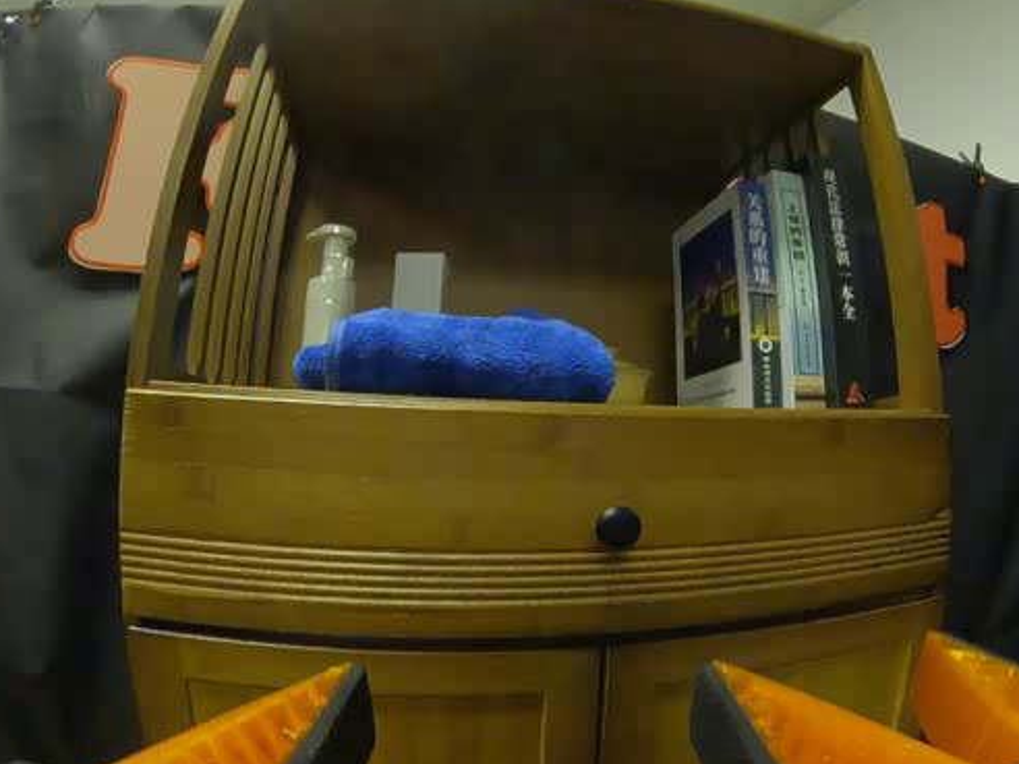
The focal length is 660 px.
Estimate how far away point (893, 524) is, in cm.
37.2
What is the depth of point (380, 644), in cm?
31.4
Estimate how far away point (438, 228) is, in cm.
74.3
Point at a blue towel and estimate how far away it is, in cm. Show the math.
Pixel: (525, 355)
Endpoints: (336, 349), (611, 359)
Size in the image = sqrt((611 - 336)^2 + (359 - 349)^2) = 275 px
Real size ≈ 16.4 cm
Depth = focal length * real size / size in the image = 660 * 16.4 / 275 = 39.4 cm
